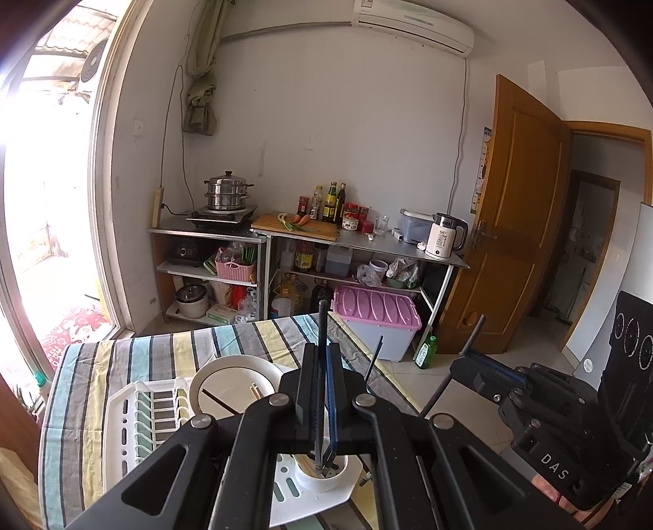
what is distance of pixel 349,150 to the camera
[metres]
1.439 metres
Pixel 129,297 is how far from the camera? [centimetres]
112.4 centimetres
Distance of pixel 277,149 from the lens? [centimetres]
145.1 centimetres
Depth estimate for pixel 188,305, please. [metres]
1.450 metres
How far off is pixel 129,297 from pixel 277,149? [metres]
1.297 metres
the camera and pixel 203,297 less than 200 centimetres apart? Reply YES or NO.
YES
